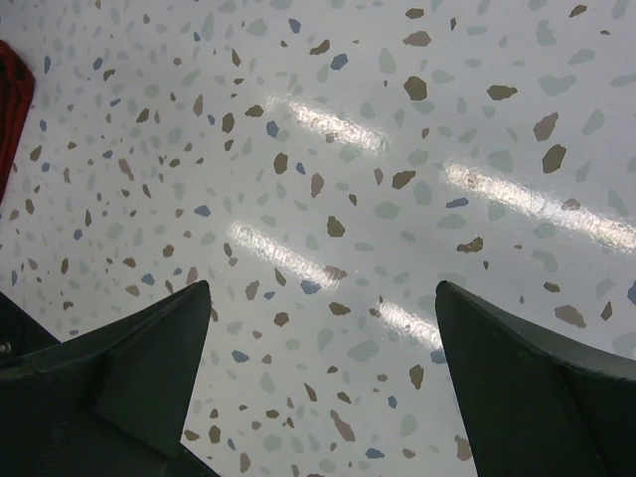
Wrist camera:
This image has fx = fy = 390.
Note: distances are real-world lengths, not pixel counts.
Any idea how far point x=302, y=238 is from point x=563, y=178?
About 20.4 centimeters
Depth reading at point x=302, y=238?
About 34.5 centimeters
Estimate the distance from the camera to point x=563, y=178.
About 26.7 centimeters
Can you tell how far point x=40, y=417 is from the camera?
About 6.1 centimeters
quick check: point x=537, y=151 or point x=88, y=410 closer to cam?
Point x=88, y=410
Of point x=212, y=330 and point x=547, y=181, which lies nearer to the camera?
Point x=547, y=181
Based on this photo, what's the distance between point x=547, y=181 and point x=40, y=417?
About 29.8 centimeters
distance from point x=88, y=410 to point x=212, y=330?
About 32.4 centimeters
